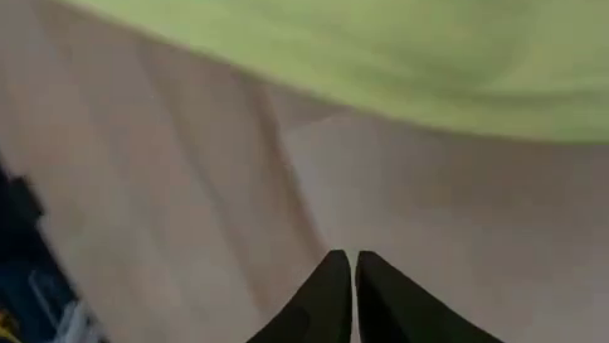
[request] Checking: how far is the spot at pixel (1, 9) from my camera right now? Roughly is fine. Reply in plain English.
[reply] That's 19 centimetres.
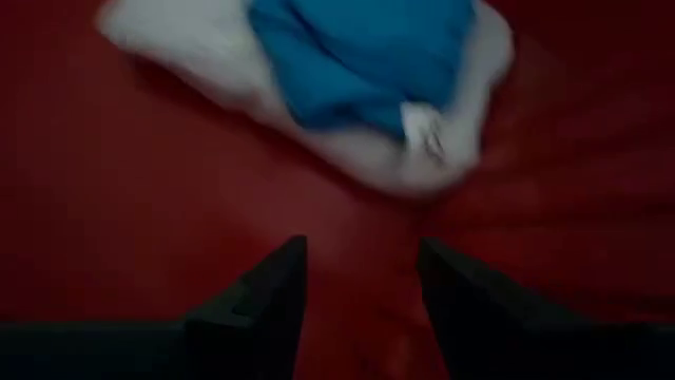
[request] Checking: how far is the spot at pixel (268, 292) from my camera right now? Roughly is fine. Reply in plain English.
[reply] That's 7 centimetres.
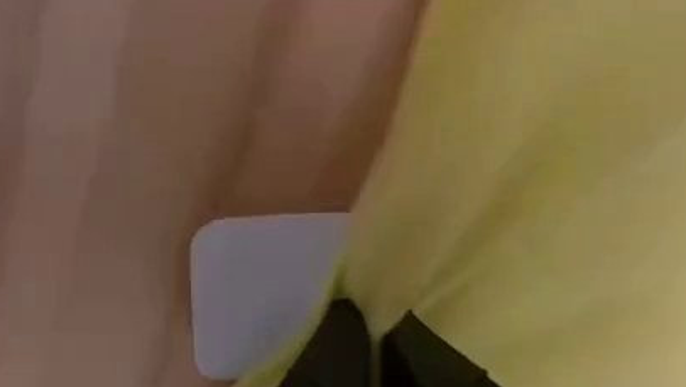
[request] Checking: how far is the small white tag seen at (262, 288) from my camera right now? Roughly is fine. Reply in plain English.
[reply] That's 10 centimetres.
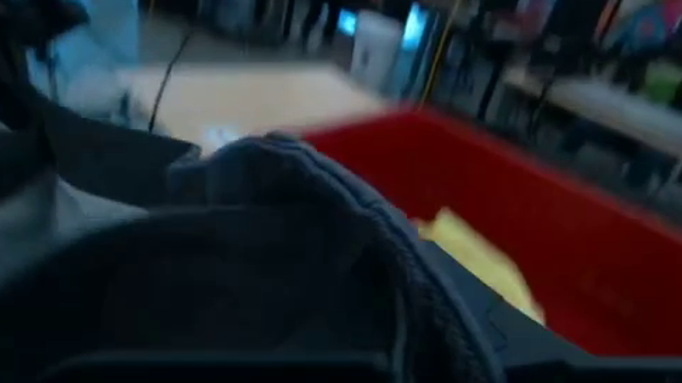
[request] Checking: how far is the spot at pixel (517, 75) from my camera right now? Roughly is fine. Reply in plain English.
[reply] That's 260 centimetres.
